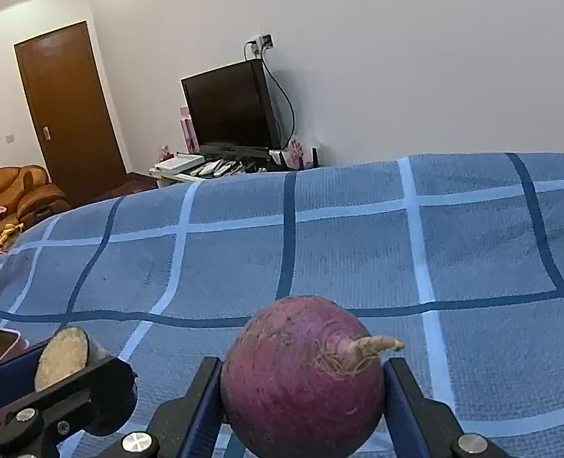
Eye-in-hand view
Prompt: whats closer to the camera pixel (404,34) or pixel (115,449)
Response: Pixel (115,449)

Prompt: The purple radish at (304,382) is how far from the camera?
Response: Around 8.8 centimetres

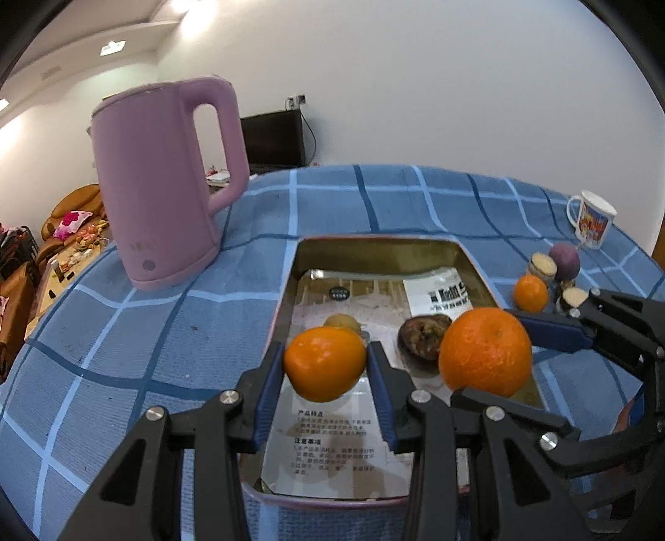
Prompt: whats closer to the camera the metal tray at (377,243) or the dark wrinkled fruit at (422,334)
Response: The dark wrinkled fruit

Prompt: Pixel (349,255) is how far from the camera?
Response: Around 23.1 centimetres

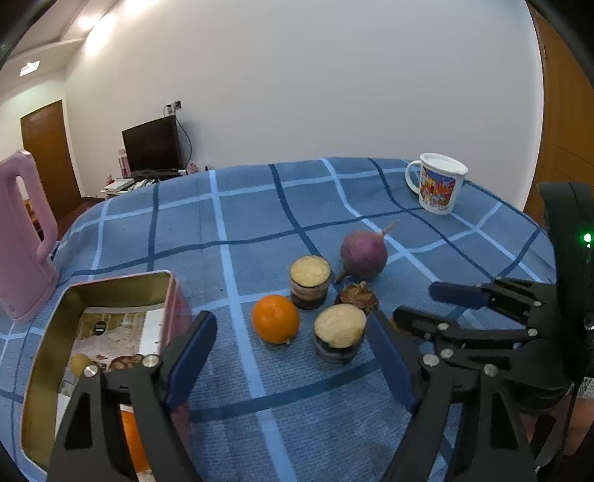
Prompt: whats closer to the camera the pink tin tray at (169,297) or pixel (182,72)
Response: The pink tin tray at (169,297)

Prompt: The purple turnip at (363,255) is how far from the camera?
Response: Around 21.2 centimetres

